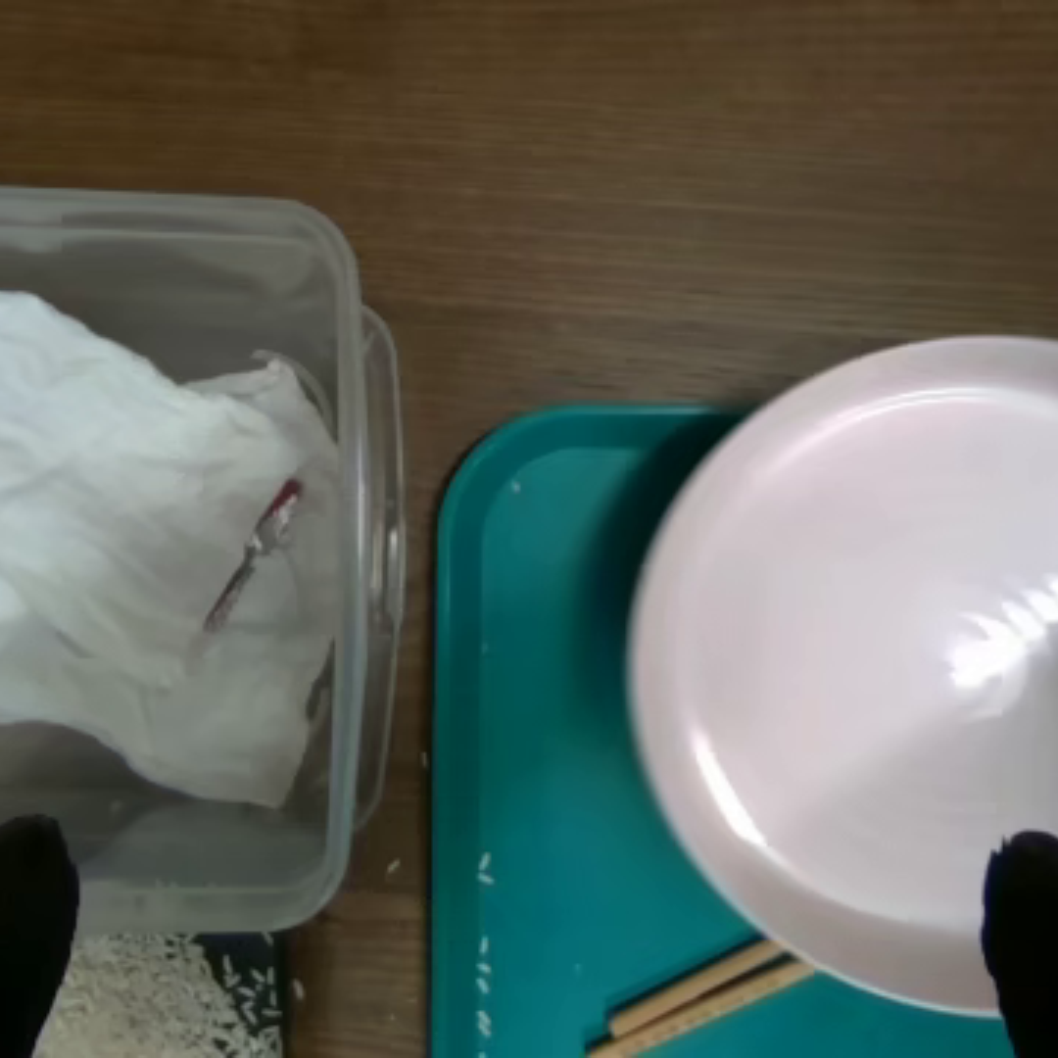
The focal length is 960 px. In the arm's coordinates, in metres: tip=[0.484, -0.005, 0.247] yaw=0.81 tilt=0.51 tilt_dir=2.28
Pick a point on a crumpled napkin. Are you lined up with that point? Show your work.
Crumpled napkin: at (36, 530)
Going straight down, the gripper lands at: (493, 659)
Error right in the picture ≈ -0.140 m
Error up in the picture ≈ 0.042 m
Picture right, in the arm's axes = (cos(yaw), sin(yaw)) = (cos(0.81), sin(0.81)) = (0.689, 0.724)
Picture up, in the arm's axes = (-sin(yaw), cos(yaw)) = (-0.724, 0.689)
Move = error right × picture right + error up × picture up = -0.140 × (0.689, 0.724) + 0.042 × (-0.724, 0.689) = (-0.127, -0.072) m
New position = tip + move = (0.484, -0.005) + (-0.127, -0.072) = (0.357, -0.077) m
Length of the move = √((-0.127)² + (-0.072)²) = 0.146 m
Lined up (within 0.02 m)? 0.146 ≥ 0.02, so no
